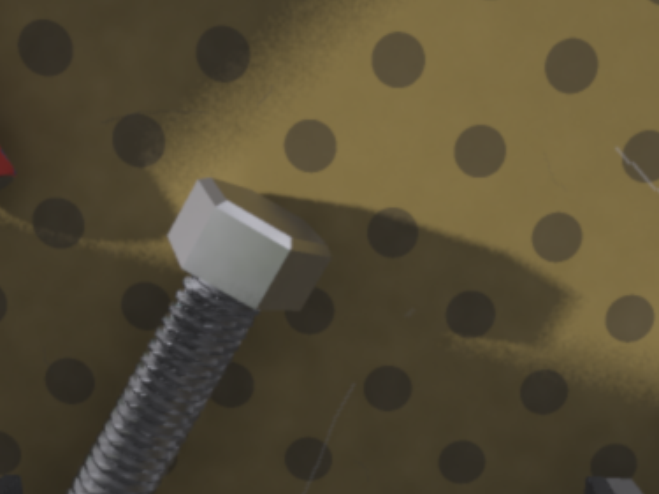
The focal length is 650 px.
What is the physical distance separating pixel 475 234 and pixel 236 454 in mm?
45

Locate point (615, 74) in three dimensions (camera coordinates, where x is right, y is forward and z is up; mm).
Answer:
(36, 79, 22)

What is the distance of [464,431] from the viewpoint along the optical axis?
8.9 centimetres

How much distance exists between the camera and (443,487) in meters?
0.090

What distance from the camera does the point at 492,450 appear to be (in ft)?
0.291

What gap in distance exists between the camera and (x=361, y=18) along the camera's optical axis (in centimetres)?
8.0

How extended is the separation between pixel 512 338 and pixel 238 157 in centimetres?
4.3

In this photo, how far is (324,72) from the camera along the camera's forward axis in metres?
0.082

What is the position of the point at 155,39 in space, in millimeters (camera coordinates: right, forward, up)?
(-21, 83, 25)

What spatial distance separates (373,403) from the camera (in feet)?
0.291

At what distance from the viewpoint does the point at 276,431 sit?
0.091 metres

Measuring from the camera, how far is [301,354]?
0.290ft
